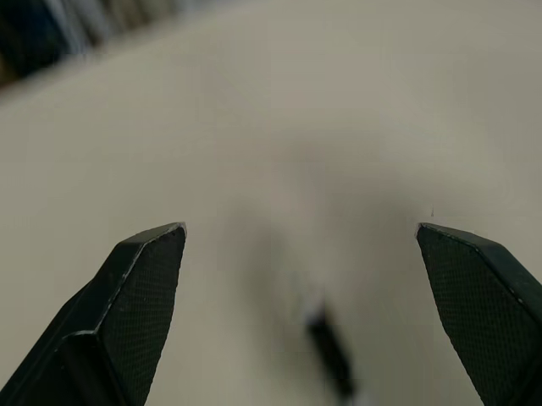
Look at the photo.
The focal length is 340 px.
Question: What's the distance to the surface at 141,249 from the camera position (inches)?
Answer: about 2.8in

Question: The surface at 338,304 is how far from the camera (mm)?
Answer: about 135mm

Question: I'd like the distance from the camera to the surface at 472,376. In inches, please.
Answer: about 2.9in

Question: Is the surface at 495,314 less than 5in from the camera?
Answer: yes

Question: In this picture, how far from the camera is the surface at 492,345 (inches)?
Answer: about 2.6in

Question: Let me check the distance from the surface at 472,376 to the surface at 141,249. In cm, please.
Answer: about 7.8cm

